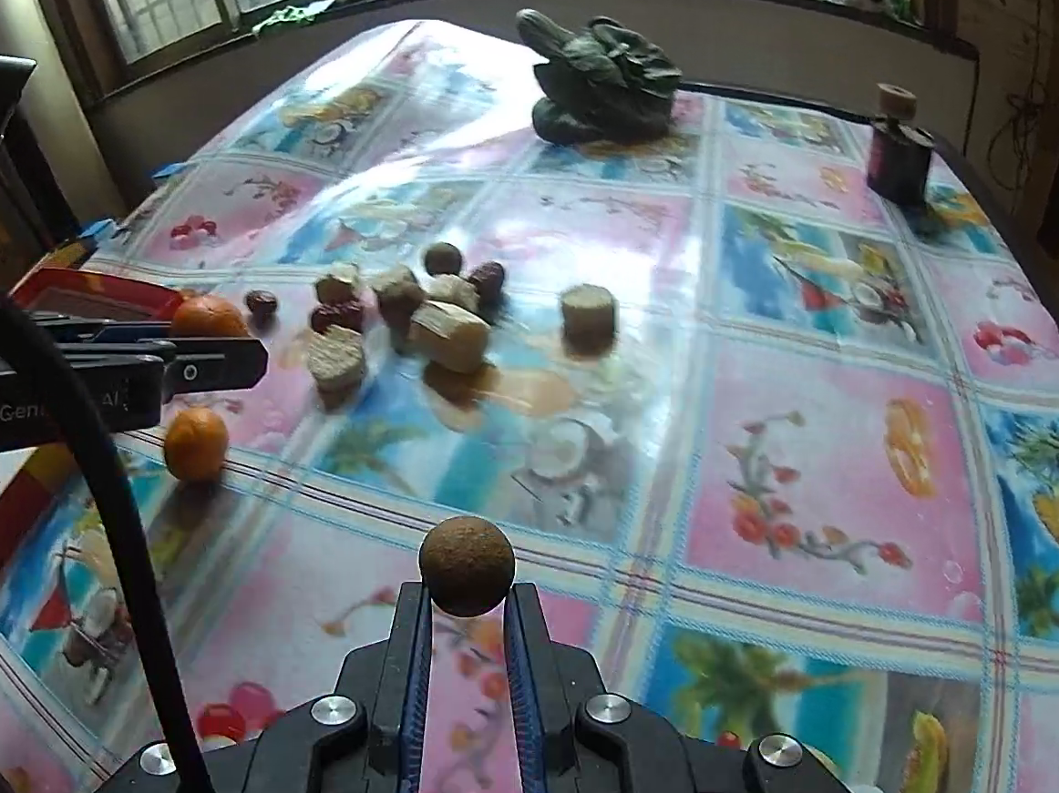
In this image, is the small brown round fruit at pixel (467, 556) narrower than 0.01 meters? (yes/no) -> No
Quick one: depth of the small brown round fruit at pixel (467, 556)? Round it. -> 12 centimeters
